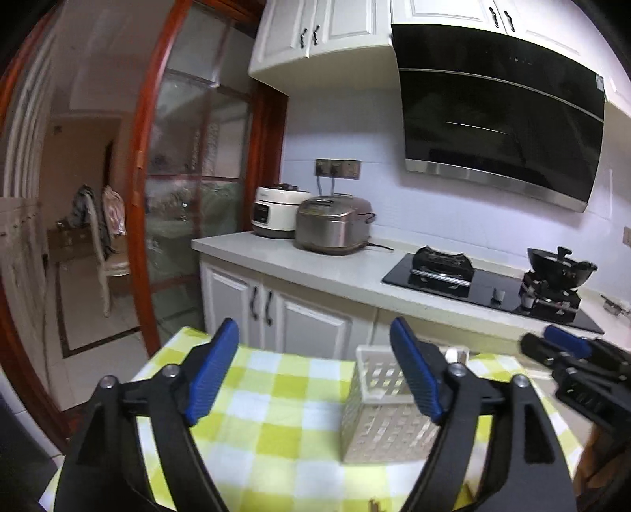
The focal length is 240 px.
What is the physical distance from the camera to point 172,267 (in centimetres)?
104.1

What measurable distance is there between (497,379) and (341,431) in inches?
14.47

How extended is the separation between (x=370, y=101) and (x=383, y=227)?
2.180ft

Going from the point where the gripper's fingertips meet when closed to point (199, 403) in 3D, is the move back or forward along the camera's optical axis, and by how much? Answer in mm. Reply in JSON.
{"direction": "back", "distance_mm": 66}

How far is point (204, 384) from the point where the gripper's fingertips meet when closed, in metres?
0.071

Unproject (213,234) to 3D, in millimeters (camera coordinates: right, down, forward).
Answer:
(-554, -137, 1252)

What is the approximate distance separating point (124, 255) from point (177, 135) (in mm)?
1396

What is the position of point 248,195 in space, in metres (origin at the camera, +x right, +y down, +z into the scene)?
(-0.384, -0.368, 1.341)

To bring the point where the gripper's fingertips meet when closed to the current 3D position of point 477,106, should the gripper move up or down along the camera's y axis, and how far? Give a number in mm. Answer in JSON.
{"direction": "up", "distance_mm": 592}

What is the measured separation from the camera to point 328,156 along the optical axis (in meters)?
1.212

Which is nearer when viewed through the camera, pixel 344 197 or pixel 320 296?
pixel 320 296

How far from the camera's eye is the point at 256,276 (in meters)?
0.809

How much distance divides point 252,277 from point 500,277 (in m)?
0.963

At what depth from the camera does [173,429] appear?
0.046 metres

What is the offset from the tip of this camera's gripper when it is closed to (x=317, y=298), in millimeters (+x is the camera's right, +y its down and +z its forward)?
(8, 78, 569)

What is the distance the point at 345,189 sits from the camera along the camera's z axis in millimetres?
1199

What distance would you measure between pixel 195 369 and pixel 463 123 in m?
1.016

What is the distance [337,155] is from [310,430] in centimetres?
119.9

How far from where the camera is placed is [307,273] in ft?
2.210

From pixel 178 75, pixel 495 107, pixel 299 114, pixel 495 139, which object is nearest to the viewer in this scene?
pixel 495 107

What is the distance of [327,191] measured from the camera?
4.095 feet

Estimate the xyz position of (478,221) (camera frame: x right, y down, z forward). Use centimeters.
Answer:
(73.1, -16.9, 89.7)

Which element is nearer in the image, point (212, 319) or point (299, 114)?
point (212, 319)

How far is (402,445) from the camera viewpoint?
0.676 ft

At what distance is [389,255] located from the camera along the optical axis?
0.967m

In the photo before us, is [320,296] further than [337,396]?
Yes

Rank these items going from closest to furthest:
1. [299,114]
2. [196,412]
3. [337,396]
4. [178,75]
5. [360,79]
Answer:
1. [196,412]
2. [337,396]
3. [178,75]
4. [360,79]
5. [299,114]
